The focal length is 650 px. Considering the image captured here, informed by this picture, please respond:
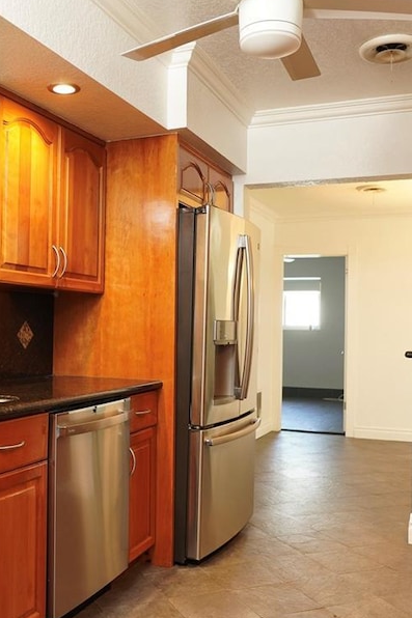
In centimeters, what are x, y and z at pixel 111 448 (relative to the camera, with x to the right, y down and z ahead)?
(-40, 59, 267)

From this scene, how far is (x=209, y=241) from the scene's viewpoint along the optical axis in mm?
3219

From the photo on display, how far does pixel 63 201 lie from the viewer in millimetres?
3045

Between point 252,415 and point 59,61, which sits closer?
point 59,61

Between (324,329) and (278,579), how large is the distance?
8.37m

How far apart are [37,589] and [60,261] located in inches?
56.8

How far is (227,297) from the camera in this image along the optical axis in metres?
3.36

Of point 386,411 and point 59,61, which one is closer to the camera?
point 59,61

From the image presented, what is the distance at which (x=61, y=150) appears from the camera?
3044mm

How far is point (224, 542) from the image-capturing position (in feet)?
11.1

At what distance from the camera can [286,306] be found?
37.8ft

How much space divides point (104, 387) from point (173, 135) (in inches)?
53.2

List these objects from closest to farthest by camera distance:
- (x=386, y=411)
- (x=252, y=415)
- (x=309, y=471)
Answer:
(x=252, y=415) < (x=309, y=471) < (x=386, y=411)

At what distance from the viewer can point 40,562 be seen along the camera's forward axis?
7.41ft

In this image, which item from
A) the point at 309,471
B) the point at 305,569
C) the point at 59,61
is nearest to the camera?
the point at 59,61

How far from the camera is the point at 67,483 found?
239 cm

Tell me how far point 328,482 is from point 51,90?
3.64 meters

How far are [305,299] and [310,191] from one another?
5163 mm

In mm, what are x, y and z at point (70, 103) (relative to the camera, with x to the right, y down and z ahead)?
(-606, -915, 2853)

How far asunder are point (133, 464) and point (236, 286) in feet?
3.54

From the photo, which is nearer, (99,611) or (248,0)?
(248,0)

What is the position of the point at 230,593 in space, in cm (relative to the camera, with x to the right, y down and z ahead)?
(11, 128, 289)

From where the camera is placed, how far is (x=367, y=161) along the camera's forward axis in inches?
155
